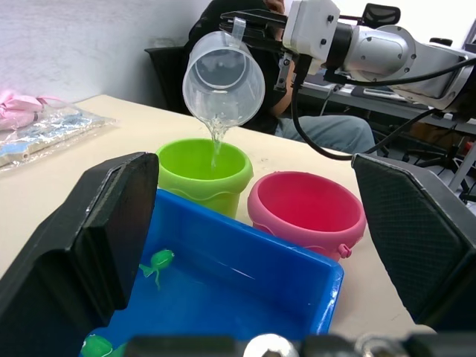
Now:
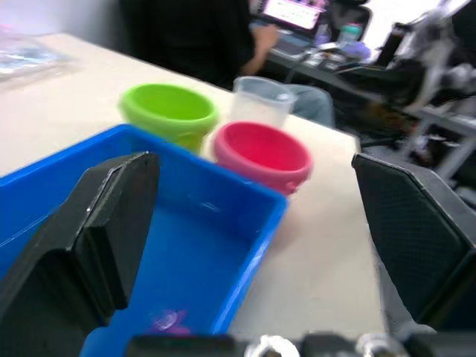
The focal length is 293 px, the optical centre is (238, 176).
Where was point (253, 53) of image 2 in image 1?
[283, 91]
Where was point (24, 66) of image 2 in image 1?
[65, 132]
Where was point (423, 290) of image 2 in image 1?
on the gripper
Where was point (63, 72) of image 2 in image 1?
[100, 133]
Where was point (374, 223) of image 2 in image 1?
on the gripper
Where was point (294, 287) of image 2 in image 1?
out of view
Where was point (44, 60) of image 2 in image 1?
[82, 124]
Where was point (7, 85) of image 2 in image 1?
[48, 153]
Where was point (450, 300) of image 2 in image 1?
on the gripper
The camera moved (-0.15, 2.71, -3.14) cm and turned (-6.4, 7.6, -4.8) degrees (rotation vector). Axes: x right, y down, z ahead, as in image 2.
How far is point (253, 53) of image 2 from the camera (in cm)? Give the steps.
Same point in image 1: (283, 91)
Lens distortion: small
With the camera's turn undone = (283, 91) rotated by (6.4, -7.6, 4.8) degrees = (253, 58)
Disparity in y = 58 - 53 = 5 px, too small to triangulate
Depth by eye ≈ 103.6 cm
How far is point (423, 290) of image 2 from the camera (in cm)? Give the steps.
Same point in image 1: it moves with the camera, so can't triangulate
Depth by eye ≈ 6.6 cm
